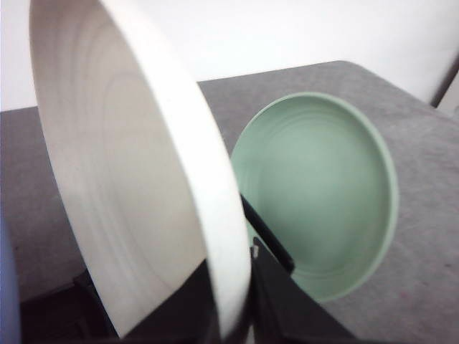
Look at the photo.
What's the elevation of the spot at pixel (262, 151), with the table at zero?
10.4 cm
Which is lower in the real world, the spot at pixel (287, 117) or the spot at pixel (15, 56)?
the spot at pixel (15, 56)
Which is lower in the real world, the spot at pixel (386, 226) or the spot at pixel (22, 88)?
the spot at pixel (22, 88)
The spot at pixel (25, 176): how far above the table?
0.0 cm
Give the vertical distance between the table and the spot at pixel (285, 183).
8.8 cm
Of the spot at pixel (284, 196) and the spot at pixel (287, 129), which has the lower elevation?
the spot at pixel (284, 196)
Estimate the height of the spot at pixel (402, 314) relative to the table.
0.0 cm
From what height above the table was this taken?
32.8 cm
